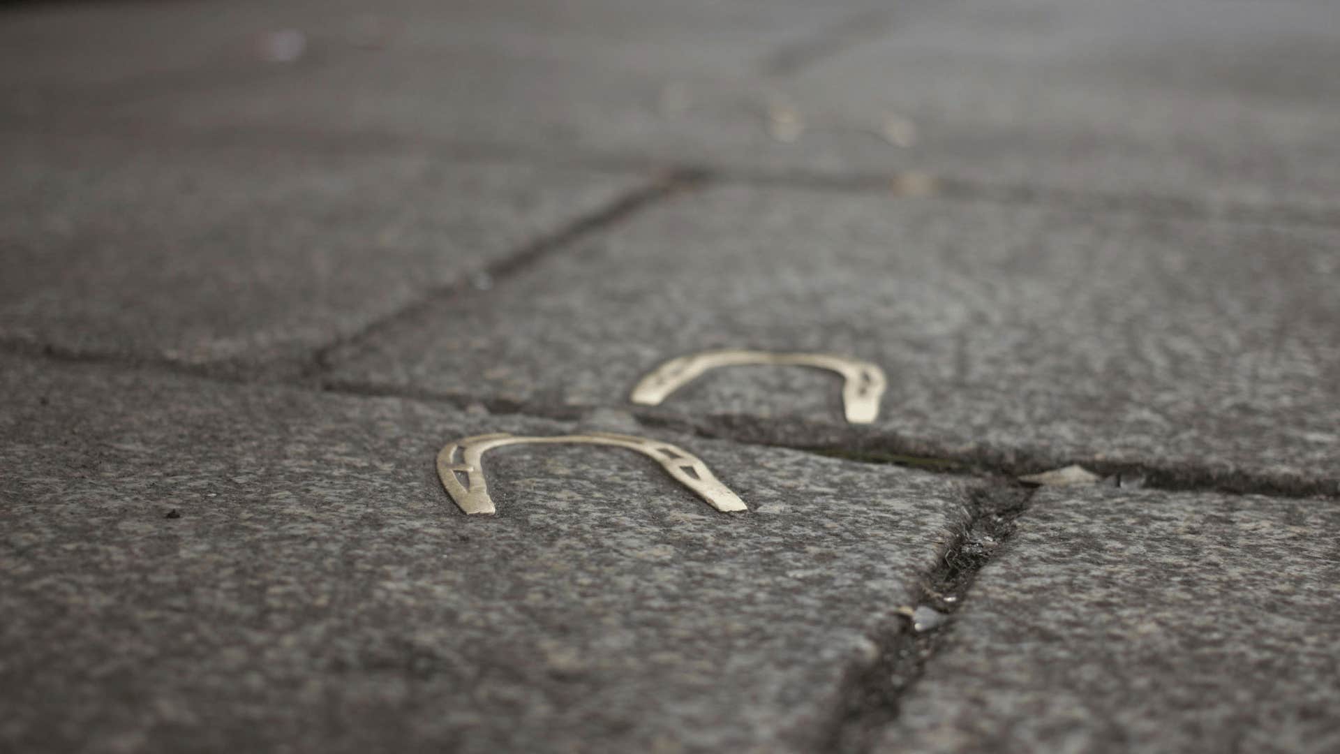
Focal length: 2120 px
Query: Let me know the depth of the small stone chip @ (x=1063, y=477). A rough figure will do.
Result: roughly 80 cm
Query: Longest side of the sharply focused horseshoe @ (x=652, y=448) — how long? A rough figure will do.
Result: roughly 11 cm
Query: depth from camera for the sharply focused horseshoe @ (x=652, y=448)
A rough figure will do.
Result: roughly 81 cm
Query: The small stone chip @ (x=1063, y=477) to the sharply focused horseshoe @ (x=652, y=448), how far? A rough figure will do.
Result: roughly 16 cm
